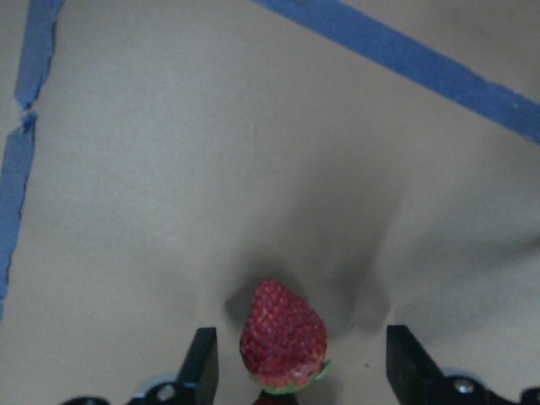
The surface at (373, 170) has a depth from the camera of 13 centimetres.
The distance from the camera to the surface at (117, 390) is 18 centimetres.
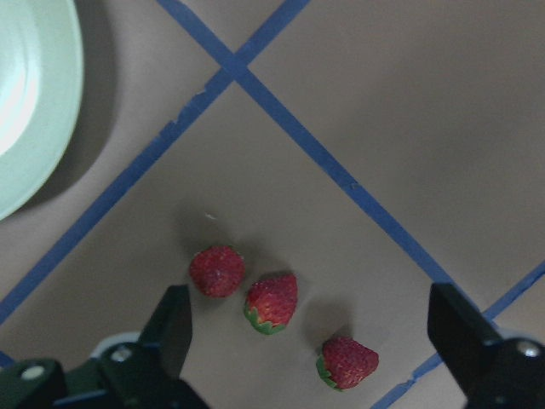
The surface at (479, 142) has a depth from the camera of 24 centimetres.
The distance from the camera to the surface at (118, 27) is 21 centimetres.
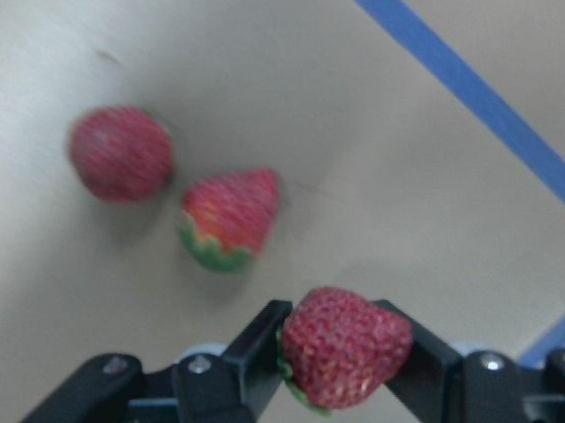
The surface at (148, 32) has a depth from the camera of 16 centimetres.
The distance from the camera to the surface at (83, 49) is 16 centimetres.
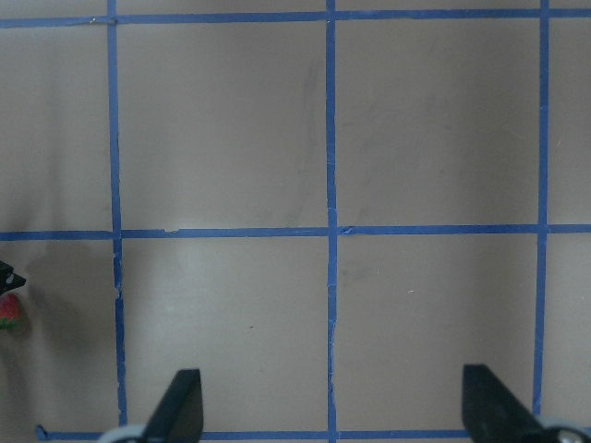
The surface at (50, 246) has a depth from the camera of 49 centimetres.
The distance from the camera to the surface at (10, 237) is 49 centimetres.
